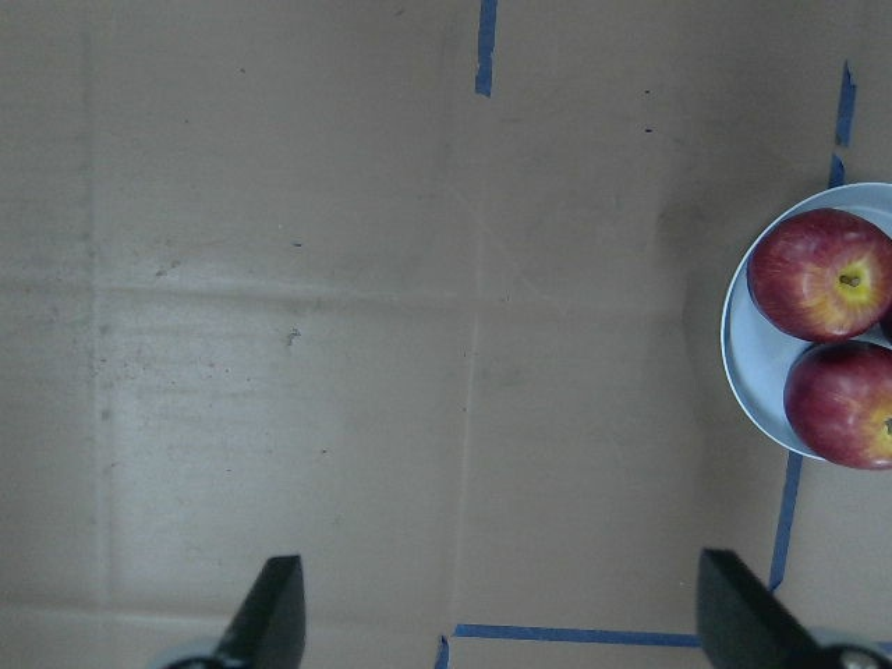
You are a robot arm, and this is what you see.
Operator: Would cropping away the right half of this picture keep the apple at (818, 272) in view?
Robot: no
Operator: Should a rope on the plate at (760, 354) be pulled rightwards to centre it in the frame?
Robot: no
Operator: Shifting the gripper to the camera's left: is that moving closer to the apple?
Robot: no
